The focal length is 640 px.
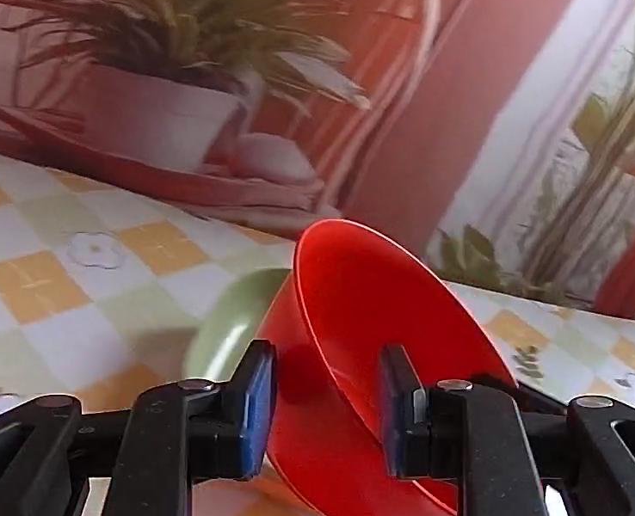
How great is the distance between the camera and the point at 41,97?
52.2 centimetres

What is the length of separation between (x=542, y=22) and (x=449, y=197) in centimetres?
21.8

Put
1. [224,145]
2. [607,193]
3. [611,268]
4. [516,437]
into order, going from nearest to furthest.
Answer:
[516,437], [224,145], [607,193], [611,268]

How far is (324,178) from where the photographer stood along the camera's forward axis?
652 millimetres

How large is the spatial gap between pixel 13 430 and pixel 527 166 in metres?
0.674

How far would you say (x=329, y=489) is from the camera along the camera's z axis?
0.148 metres

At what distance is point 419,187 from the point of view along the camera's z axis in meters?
0.680

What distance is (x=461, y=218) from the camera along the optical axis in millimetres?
717

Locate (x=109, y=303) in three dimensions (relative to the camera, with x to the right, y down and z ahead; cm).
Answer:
(-13.9, 3.2, 41.4)

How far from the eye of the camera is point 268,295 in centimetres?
41.4

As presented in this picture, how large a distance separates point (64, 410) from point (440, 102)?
569 mm

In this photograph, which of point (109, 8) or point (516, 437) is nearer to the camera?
point (516, 437)

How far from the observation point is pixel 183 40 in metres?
0.513

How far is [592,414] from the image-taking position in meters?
0.093

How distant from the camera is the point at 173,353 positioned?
404 mm

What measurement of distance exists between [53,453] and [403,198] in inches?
24.64

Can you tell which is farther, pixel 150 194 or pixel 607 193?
pixel 607 193

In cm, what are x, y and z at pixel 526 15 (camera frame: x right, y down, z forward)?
(19.8, -22.6, 55.3)

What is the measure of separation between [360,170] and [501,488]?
594 millimetres

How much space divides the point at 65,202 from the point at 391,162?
1.087ft

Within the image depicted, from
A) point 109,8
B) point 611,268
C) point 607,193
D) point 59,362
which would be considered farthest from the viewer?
point 611,268

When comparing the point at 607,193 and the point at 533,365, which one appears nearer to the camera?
the point at 533,365

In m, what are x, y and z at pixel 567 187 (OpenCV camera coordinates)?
(0.295, -0.080, 0.717)
